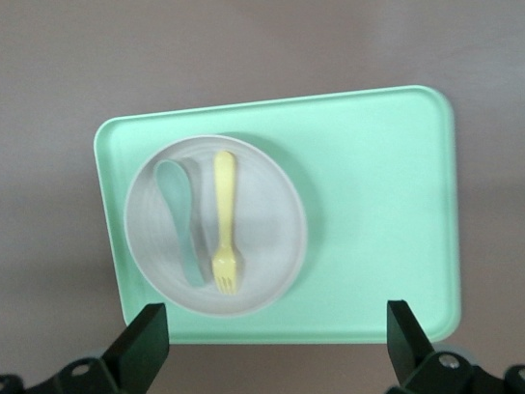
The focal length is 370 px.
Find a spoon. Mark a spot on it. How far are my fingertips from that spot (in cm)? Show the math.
Where the fingertips would meet: pixel (278, 307), depth: about 16.4 cm
Spoon: pixel (172, 179), depth: about 39.0 cm
Ahead = object depth - fingertip depth = 39.0 - 16.4 = 22.6 cm
Right of the fingertips: about -12.6 cm
Down from the fingertips: about -5.2 cm
Total distance = sqrt(ahead^2 + right^2 + down^2) = sqrt(22.6^2 + (-12.6)^2 + (-5.2)^2) = 26.4 cm
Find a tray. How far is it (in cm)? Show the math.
Pixel: (365, 155)
Edge pixels: (108, 228), (456, 211)
Apparent span = sqrt((456 - 108)^2 + (228 - 211)^2) = 348 px
Real span: about 38.1 cm
Depth = focal length * real span / apparent span = 370 * 38.1 / 348 = 40.5 cm
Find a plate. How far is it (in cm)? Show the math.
Pixel: (268, 212)
Edge pixels: (124, 225), (306, 225)
Apparent span = 306 - 124 = 182 px
Real span: about 19.6 cm
Depth = focal length * real span / apparent span = 370 * 19.6 / 182 = 39.8 cm
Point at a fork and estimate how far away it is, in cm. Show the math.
Pixel: (224, 261)
Edge pixels: (222, 151), (224, 293)
Apparent span = sqrt((224 - 222)^2 + (293 - 151)^2) = 142 px
Real span: about 16.0 cm
Depth = focal length * real span / apparent span = 370 * 16.0 / 142 = 41.7 cm
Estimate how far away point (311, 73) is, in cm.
37.6
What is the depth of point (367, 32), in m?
0.36
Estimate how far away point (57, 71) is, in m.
0.42
